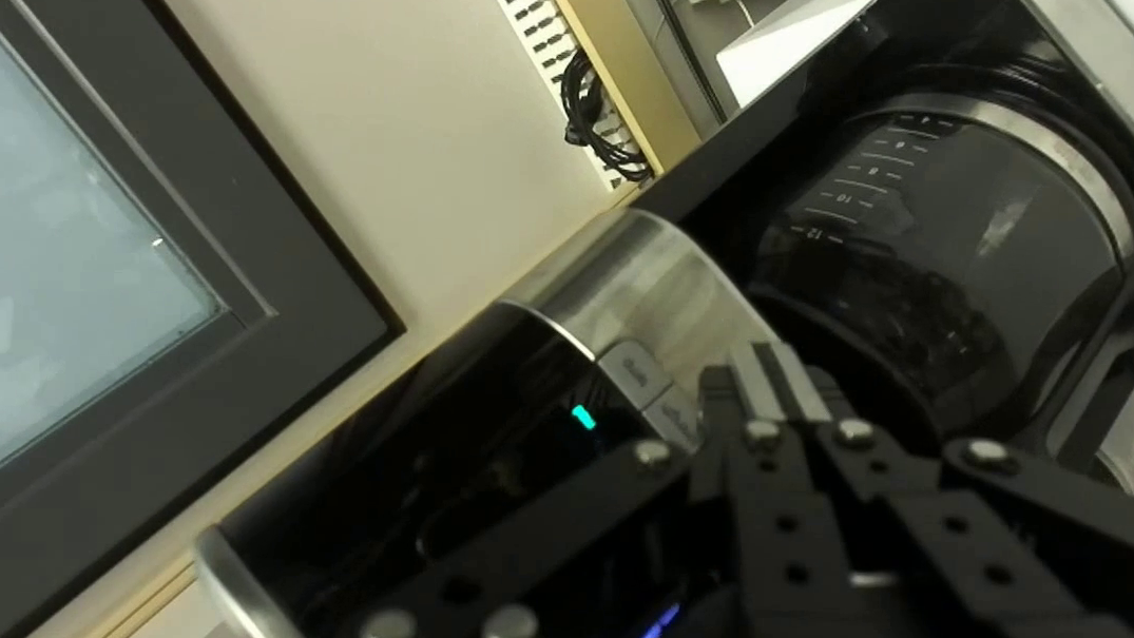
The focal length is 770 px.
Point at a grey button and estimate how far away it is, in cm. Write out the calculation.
Location: (627, 363)
Endpoints: (611, 346), (657, 396)
Apparent size = sqrt((657 - 611)^2 + (396 - 346)^2) = 68 px
Real size: about 1.6 cm
Depth = focal length * real size / apparent size = 770 * 1.6 / 68 = 18.1 cm
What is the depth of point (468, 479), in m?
0.172
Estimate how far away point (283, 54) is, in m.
0.482
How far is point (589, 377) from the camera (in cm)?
18.4
